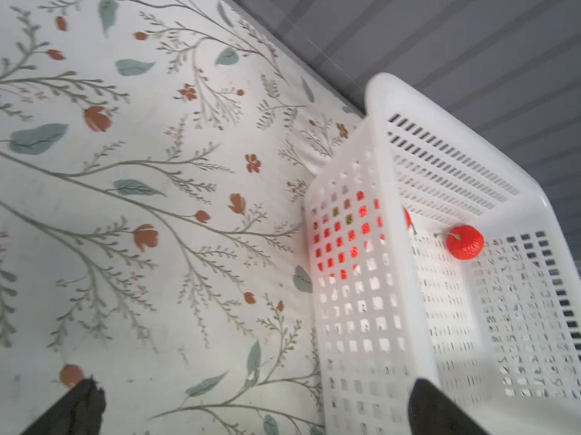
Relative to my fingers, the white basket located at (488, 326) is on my right.
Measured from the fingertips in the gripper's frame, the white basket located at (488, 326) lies 28.3 cm right, 20.6 cm down and 22.9 cm forward.
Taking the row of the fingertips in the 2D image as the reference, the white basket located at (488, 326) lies above it.
